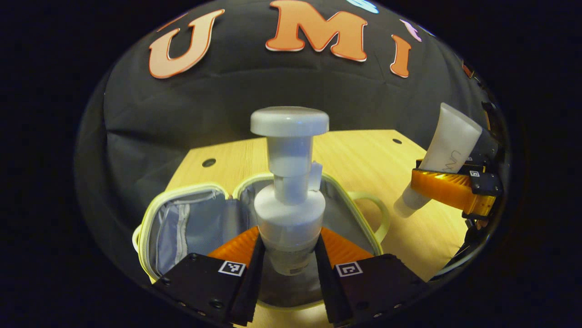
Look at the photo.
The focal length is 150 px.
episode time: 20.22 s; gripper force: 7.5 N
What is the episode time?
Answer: The episode time is 20.22 s.
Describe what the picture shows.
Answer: A wide-angle view shows a gripper around a white bottle over an open case on a wooden table, with another gripper holding a tube on the right and large letters on a dark backdrop.
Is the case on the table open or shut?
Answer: The case is open.
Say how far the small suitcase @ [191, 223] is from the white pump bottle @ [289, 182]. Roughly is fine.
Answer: 326 mm
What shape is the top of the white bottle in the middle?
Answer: Round and flat, like a disc
